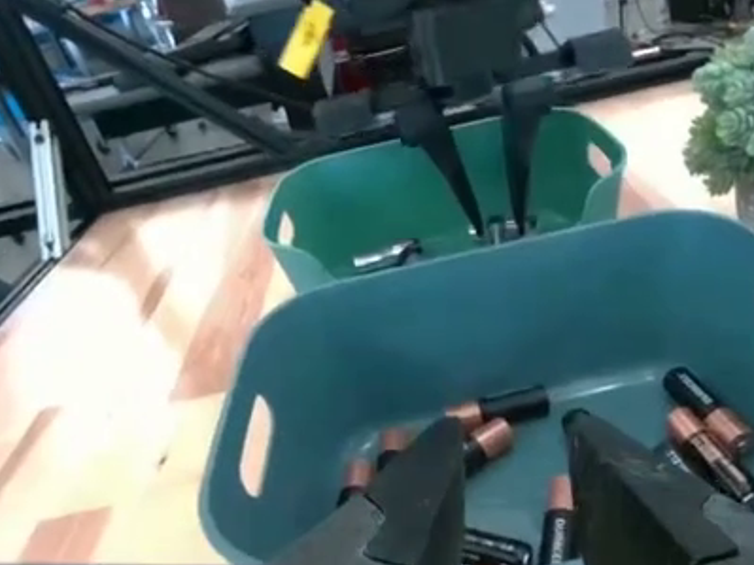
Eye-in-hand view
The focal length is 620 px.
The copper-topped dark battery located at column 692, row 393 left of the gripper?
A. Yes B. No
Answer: B.
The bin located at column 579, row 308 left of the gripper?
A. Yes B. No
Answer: B.
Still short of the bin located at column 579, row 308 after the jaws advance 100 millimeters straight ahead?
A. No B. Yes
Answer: B.
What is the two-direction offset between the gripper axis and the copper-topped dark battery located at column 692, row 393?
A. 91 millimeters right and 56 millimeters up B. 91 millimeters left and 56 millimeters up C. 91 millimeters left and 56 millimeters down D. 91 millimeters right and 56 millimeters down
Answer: D.
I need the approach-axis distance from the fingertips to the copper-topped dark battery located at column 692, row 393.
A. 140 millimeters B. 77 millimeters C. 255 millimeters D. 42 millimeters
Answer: A.
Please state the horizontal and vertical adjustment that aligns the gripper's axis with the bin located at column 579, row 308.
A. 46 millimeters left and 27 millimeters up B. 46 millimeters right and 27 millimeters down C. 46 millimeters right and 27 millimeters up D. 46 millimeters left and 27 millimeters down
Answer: B.
